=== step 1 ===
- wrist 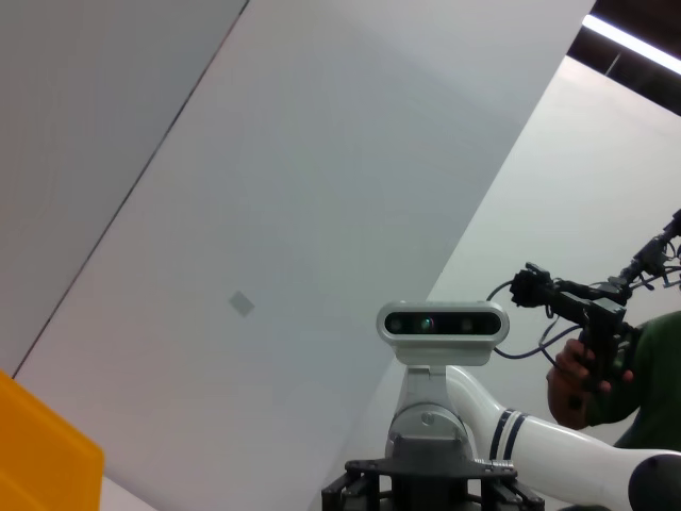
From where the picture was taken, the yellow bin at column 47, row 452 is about 52 centimetres away.
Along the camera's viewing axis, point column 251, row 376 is 81 centimetres out.
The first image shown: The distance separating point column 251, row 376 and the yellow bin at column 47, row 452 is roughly 32 centimetres.
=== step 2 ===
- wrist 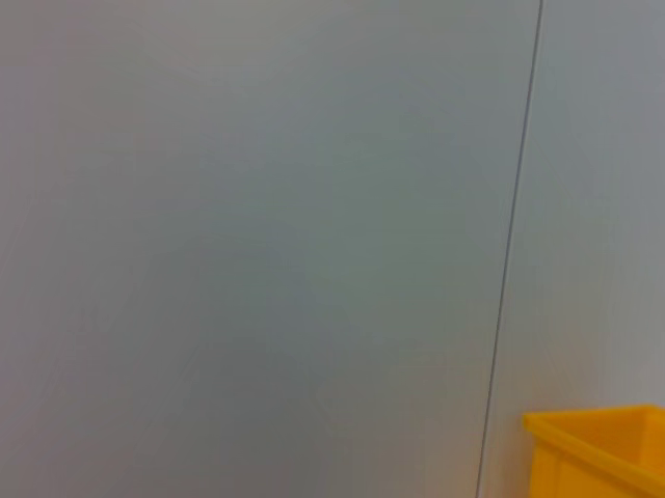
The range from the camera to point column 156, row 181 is 29 centimetres.
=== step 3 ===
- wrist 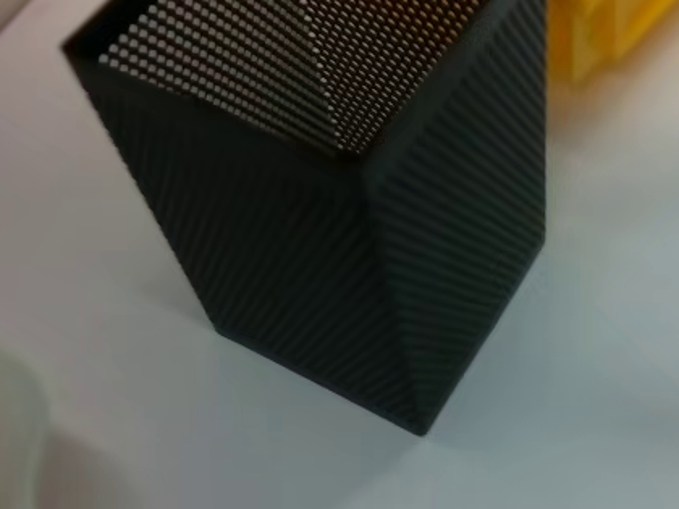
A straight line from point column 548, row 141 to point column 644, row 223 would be 4 centimetres long.
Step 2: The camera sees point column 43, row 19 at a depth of 25 centimetres.
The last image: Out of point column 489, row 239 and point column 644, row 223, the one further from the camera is point column 644, row 223.
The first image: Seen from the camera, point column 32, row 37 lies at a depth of 53 centimetres.
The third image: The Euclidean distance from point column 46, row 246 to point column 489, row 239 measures 15 centimetres.
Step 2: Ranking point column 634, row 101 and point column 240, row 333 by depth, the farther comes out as point column 634, row 101.
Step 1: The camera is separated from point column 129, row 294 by 82 centimetres.
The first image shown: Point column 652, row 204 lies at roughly 271 centimetres from the camera.
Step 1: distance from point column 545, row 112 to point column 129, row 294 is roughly 235 centimetres
